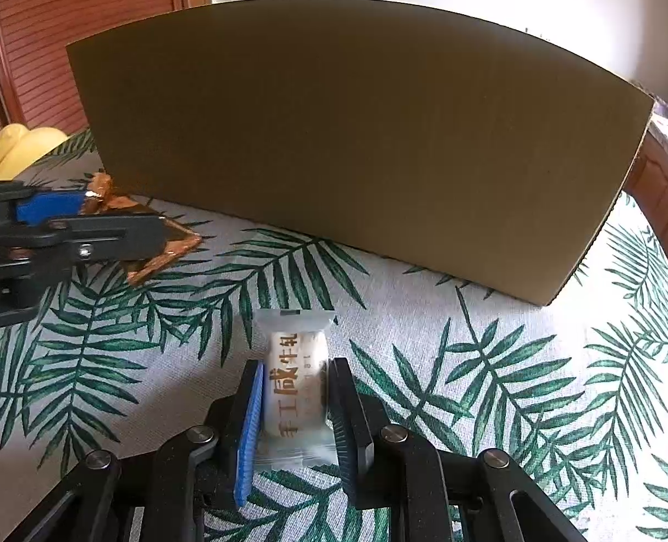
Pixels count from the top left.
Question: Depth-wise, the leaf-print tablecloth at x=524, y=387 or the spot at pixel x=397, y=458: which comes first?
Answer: The spot at pixel x=397, y=458

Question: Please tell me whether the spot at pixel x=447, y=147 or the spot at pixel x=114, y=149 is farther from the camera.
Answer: The spot at pixel x=114, y=149

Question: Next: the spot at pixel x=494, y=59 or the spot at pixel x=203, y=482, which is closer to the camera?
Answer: The spot at pixel x=203, y=482

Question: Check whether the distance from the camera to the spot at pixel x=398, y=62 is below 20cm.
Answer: Yes

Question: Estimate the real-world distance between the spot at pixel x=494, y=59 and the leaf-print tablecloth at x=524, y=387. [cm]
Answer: Approximately 13.2cm

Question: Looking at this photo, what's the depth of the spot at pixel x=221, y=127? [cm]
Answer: Approximately 14.8cm

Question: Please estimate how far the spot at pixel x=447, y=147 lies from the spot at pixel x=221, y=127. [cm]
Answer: Approximately 10.5cm

